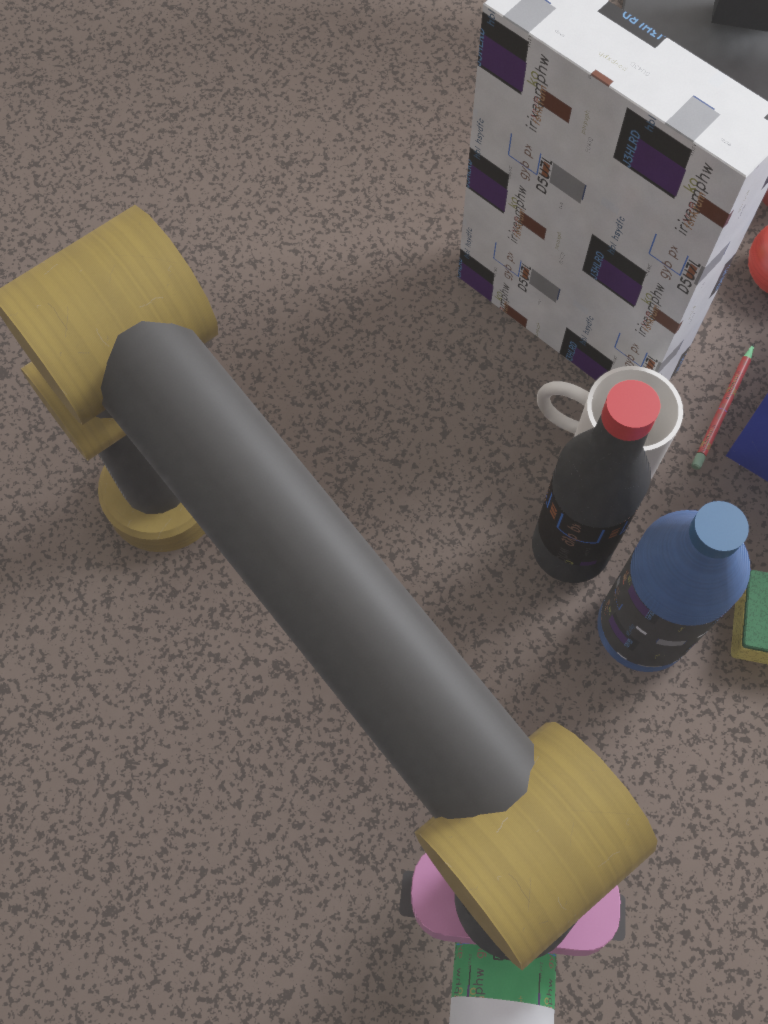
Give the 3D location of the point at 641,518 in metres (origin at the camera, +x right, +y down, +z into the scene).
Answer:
(0.197, 0.005, 0.832)

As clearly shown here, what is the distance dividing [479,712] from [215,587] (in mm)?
413

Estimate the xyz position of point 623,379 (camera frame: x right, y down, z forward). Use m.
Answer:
(0.176, -0.097, 0.799)

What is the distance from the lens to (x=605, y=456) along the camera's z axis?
646 mm

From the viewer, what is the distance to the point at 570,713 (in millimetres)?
777

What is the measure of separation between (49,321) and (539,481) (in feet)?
1.573

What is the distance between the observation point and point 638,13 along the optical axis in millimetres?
1009

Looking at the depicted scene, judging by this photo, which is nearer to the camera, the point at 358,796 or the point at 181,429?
the point at 181,429

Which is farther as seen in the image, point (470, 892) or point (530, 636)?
point (530, 636)

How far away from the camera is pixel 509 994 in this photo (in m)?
0.597

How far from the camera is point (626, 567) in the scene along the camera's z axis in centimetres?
70.6

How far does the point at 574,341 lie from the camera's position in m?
0.856

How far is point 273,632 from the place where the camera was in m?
0.801

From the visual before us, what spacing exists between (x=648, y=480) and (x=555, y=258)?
7.82 inches

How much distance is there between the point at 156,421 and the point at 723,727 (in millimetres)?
502

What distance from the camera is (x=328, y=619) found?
1.438 feet

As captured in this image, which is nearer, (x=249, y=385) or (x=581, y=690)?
(x=581, y=690)
